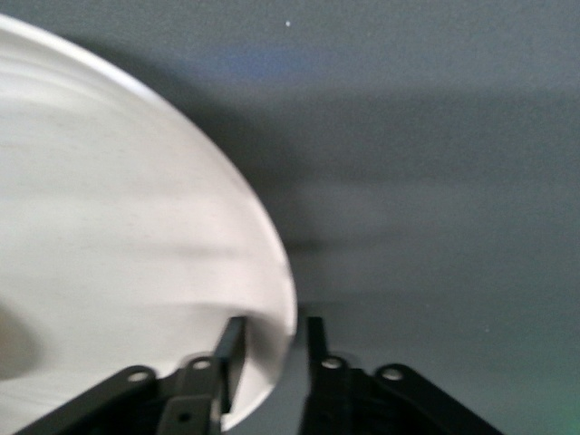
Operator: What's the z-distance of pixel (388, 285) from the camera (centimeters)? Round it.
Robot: About 16 cm
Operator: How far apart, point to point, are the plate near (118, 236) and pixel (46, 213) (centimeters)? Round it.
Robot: About 3 cm
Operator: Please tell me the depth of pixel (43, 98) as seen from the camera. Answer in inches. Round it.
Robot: About 4 in
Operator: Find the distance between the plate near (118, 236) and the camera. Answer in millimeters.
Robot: About 131 mm
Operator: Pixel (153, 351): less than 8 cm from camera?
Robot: No
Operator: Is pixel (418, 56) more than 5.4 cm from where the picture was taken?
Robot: Yes
